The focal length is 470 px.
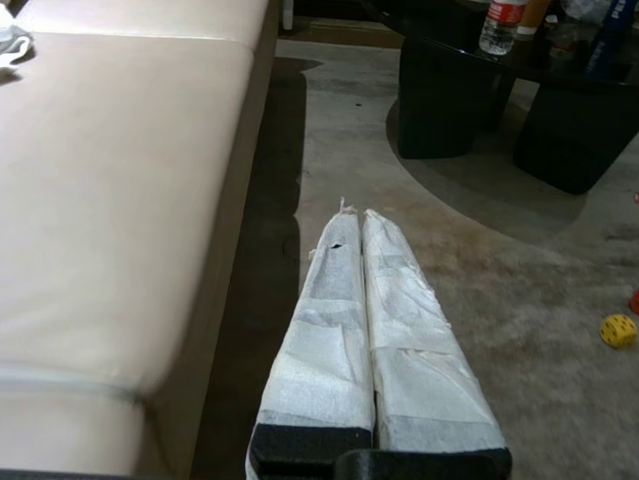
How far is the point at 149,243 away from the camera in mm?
475

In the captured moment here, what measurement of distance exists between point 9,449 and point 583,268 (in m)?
1.20

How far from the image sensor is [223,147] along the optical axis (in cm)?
63.3

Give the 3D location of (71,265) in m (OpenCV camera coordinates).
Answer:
(-0.236, 0.024, 0.440)

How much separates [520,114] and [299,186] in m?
0.93

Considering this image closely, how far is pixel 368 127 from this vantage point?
158.0 cm

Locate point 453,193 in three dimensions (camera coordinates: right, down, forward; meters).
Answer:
(0.381, -0.131, 1.337)

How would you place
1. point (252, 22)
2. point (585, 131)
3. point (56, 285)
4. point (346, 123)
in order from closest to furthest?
1. point (56, 285)
2. point (252, 22)
3. point (585, 131)
4. point (346, 123)

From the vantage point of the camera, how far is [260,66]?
1.05 metres

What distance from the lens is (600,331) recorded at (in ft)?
3.27

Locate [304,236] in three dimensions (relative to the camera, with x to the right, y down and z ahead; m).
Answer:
(-0.038, -0.008, 1.150)

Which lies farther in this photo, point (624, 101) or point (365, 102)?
point (365, 102)

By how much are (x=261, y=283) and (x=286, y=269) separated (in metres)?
0.07

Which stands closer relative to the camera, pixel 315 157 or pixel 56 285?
pixel 56 285

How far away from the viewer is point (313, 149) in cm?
145.2

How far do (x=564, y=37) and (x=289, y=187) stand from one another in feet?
2.47

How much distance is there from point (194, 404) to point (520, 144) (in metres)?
1.27

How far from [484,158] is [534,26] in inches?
19.10

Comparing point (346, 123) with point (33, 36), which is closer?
point (33, 36)

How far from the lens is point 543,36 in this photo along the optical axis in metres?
1.07

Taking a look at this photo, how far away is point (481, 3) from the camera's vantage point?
122.9cm

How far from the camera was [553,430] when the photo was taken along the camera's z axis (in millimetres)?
820

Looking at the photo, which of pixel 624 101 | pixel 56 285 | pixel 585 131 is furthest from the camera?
pixel 585 131
